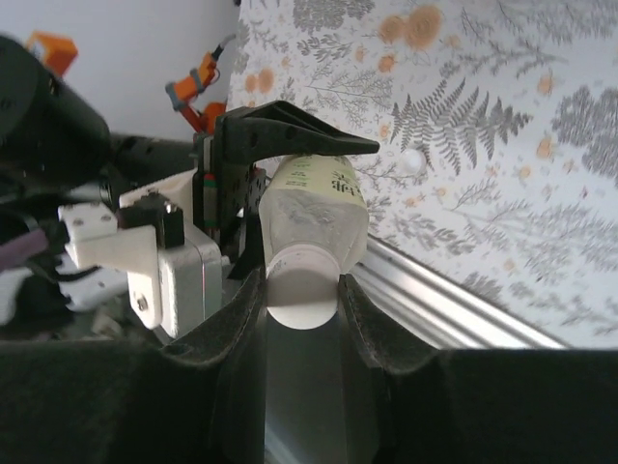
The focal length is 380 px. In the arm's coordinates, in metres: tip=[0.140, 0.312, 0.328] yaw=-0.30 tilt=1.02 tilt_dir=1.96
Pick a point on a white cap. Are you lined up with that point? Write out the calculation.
White cap: pixel (301, 295)
Where the gripper would land if lowered straight down: (306, 279)
Gap right in the image ≈ 0.005 m
Gap up in the image ≈ -0.004 m
Image right, in the arm's axes = (cos(yaw), sin(yaw)) = (cos(-0.30), sin(-0.30)) = (0.955, -0.296)
Image up, in the arm's axes = (-sin(yaw), cos(yaw)) = (0.296, 0.955)
Move = gap right × image right + gap up × image up = 0.005 × (0.955, -0.296) + (-0.004) × (0.296, 0.955) = (0.004, -0.005) m
Goal = tip + move = (0.140, 0.312) + (0.004, -0.005) = (0.144, 0.307) m
Distance to move = √(0.004² + (-0.005)²) = 0.006 m
Lined up (within 0.02 m)? 0.006 < 0.02, so yes
